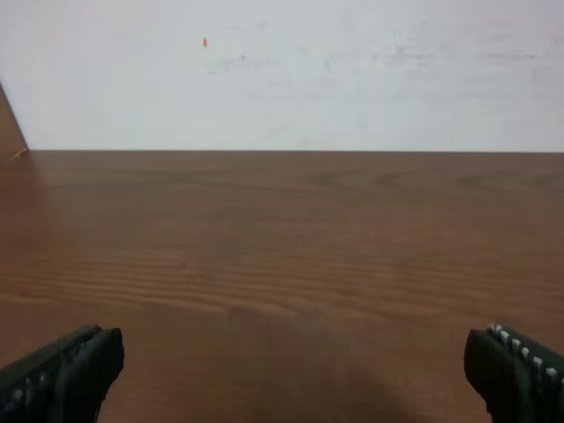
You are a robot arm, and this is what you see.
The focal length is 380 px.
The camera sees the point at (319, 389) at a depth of 262 mm.
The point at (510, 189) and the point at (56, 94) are 689 mm apart.
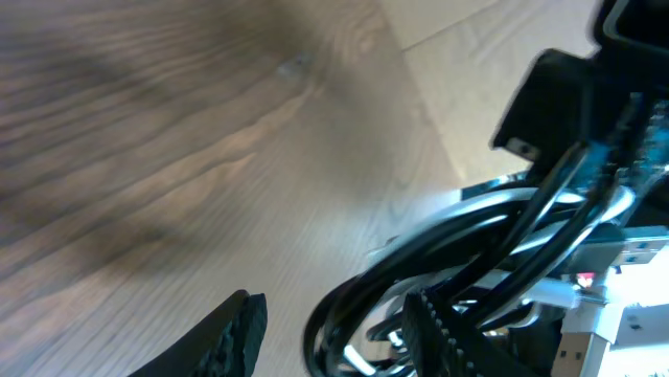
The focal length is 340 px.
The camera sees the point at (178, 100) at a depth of 234 mm.
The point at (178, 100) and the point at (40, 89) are 78 mm apart.
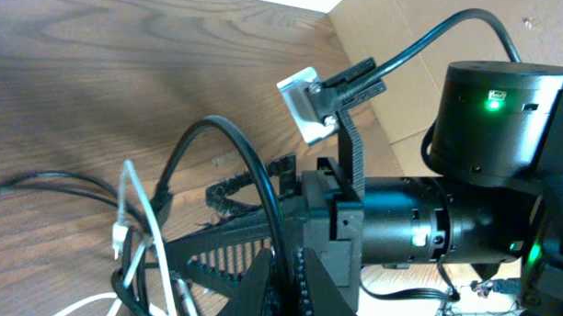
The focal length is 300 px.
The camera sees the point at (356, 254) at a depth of 149 mm.
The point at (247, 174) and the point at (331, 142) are 414 mm apart.
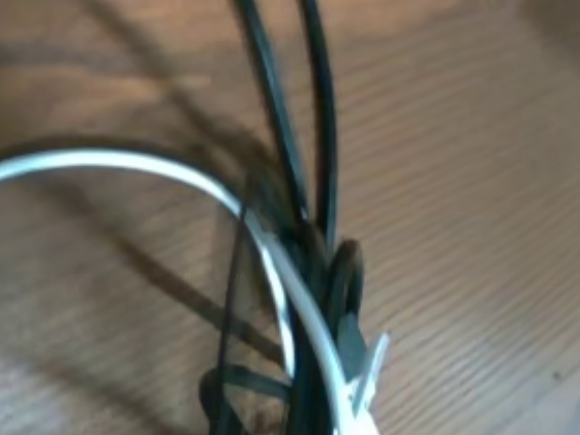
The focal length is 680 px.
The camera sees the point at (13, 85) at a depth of 137 mm.
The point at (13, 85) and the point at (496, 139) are 183 mm apart.
